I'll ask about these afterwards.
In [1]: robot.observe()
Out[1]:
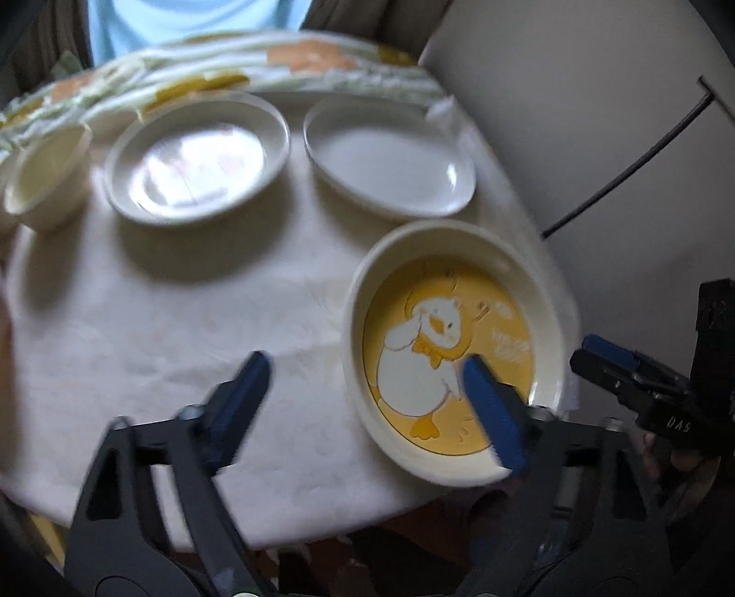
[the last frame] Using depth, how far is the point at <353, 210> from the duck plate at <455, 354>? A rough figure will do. Somewhere around 15 cm.
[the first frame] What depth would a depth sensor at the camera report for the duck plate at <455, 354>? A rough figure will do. About 19 cm.
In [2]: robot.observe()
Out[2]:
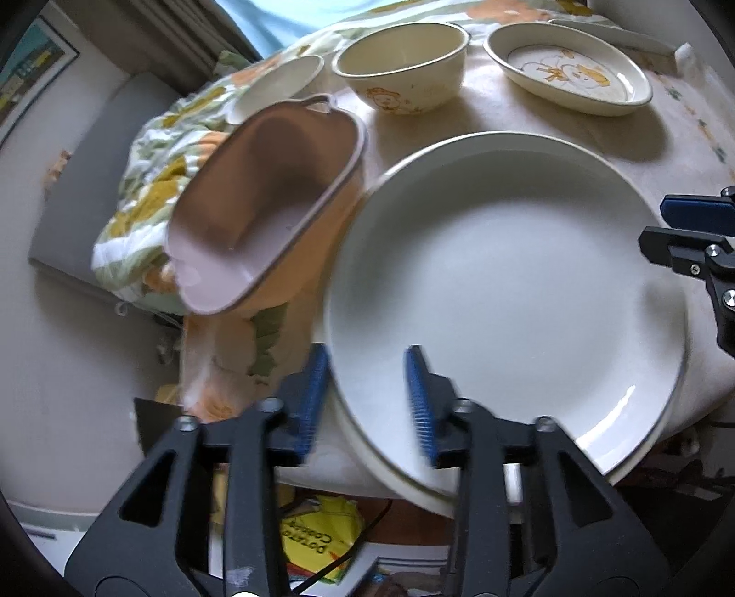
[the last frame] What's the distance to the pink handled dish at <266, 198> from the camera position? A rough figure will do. The camera is 23 cm from the pink handled dish at <266, 198>.
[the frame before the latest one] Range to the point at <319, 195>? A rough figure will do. Its depth is about 24 cm.
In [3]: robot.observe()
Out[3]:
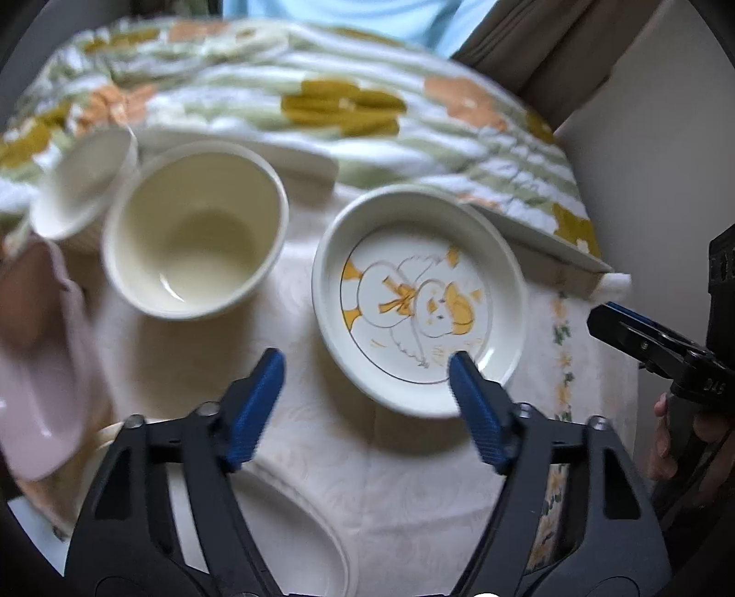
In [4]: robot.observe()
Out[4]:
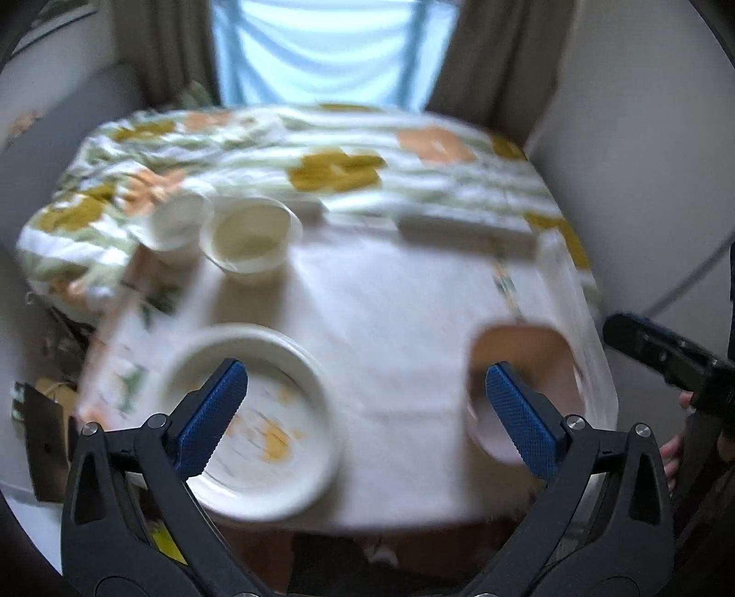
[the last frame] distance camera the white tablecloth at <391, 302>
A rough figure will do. The camera is 34 cm from the white tablecloth at <391, 302>.
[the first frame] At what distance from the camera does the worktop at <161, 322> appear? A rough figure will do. It's about 15 cm away.
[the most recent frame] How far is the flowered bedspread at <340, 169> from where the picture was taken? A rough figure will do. I'd estimate 80 cm.
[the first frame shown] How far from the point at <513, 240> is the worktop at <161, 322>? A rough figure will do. Straight line: 30 cm.
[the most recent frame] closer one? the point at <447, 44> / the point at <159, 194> The point at <159, 194> is nearer the lens.
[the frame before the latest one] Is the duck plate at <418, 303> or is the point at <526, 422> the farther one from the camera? The duck plate at <418, 303> is more distant.
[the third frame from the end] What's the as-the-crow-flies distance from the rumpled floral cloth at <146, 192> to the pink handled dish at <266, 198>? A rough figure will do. Estimated: 67 cm.
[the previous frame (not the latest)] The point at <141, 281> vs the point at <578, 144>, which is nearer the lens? The point at <141, 281>, by the look of it.
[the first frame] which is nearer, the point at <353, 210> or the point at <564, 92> I'd say the point at <353, 210>.
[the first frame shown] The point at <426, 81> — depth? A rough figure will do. Maybe 83 cm.
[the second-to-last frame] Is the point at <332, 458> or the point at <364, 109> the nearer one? The point at <332, 458> sits closer.
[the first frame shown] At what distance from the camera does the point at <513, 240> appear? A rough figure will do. Roughly 24 cm.
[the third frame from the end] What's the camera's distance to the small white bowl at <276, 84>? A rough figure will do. It's 25 cm away.
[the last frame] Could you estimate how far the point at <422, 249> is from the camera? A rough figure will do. The point at <422, 249> sits about 40 cm away.
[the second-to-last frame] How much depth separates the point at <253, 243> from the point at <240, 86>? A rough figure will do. Around 32 cm deeper.
